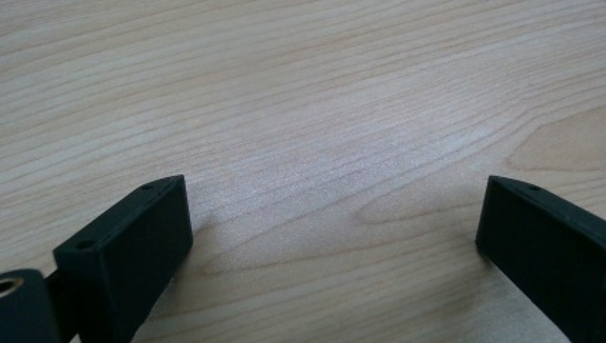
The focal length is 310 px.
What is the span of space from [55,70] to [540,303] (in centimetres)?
18.3

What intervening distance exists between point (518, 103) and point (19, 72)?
0.20 metres

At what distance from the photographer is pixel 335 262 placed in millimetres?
95

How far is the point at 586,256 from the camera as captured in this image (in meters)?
0.06

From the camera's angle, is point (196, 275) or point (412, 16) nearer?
point (196, 275)

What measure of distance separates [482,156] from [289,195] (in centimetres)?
7.2

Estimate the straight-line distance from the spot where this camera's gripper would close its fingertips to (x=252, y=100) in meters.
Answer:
0.05

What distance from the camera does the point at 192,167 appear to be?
109 millimetres

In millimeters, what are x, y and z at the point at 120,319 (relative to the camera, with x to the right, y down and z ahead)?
(-36, 29, 61)

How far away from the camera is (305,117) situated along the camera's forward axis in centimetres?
11.9

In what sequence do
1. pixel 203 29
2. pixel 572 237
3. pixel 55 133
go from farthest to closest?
pixel 203 29, pixel 55 133, pixel 572 237

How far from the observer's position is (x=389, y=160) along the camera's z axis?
11.1 cm

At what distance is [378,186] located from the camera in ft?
0.35

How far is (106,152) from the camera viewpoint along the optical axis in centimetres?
11.2

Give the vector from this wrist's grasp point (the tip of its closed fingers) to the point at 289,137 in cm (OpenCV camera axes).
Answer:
(-1.5, -2.0, 0.2)

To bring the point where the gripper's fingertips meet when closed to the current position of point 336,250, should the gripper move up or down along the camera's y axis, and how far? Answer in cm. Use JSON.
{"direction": "down", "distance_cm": 1.7}

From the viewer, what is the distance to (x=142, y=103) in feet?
0.40

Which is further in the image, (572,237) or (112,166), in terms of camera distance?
(112,166)

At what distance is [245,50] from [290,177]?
0.07 metres

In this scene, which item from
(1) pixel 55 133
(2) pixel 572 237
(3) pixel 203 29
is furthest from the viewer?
(3) pixel 203 29

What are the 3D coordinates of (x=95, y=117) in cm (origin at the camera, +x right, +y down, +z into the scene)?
(-8.0, -2.1, 11.8)

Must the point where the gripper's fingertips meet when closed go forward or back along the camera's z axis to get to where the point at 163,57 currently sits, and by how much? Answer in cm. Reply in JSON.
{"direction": "forward", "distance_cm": 1.9}

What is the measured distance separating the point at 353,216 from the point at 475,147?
0.05 meters

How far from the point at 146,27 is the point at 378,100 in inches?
4.33

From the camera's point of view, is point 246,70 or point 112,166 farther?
point 246,70

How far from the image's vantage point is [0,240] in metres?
0.10

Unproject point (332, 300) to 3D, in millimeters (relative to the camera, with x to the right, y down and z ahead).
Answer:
(8, 38, 91)
